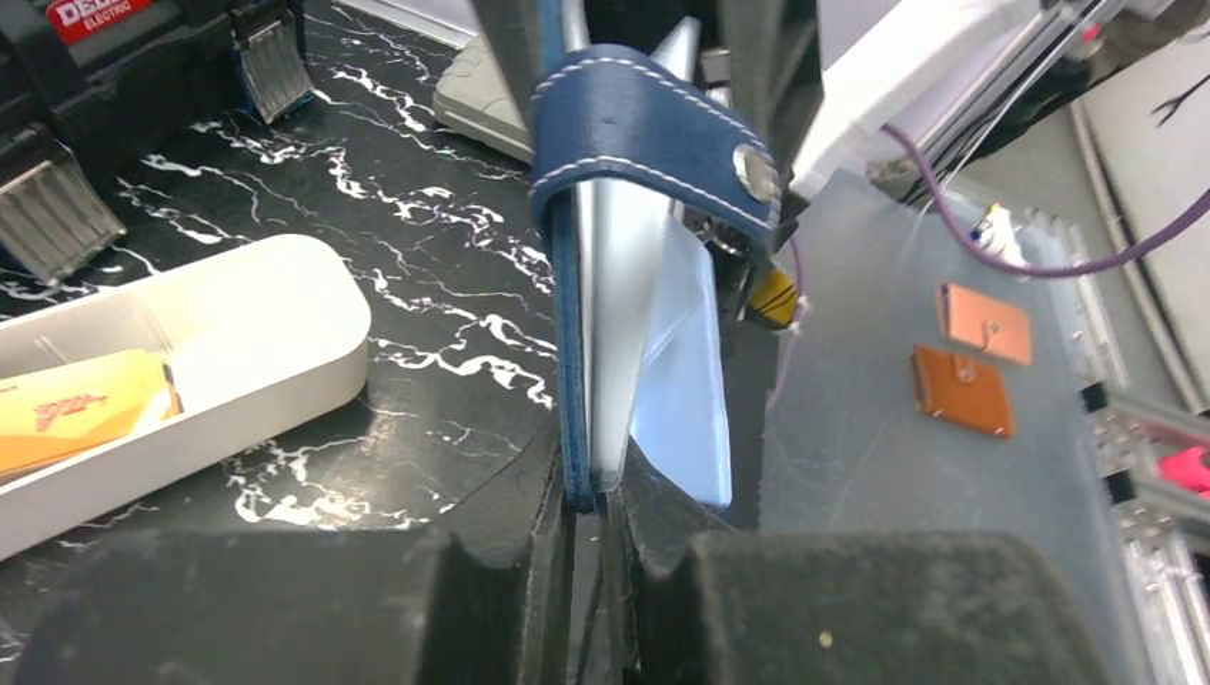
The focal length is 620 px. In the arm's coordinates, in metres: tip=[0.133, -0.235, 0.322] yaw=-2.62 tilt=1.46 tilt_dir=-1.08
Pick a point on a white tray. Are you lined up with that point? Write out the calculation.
White tray: pixel (254, 317)
Spot straight below the gripper: (583, 421)
Error right in the picture ~ -0.169 m
Error up in the picture ~ 0.201 m
Picture right, in the arm's axes = (cos(yaw), sin(yaw)) = (cos(-2.62), sin(-2.62)) = (-0.867, -0.498)
Picture up, in the arm's axes = (-sin(yaw), cos(yaw)) = (0.498, -0.867)
Move = error right * picture right + error up * picture up = -0.169 * (-0.867, -0.498) + 0.201 * (0.498, -0.867) = (0.247, -0.090) m
New position = tip + move = (0.133, -0.235) + (0.247, -0.090) = (0.380, -0.325) m
Distance to move = sqrt(0.247**2 + (-0.090)**2) = 0.263 m
Lined up (within 0.02 m)? 0.263 >= 0.02, so no
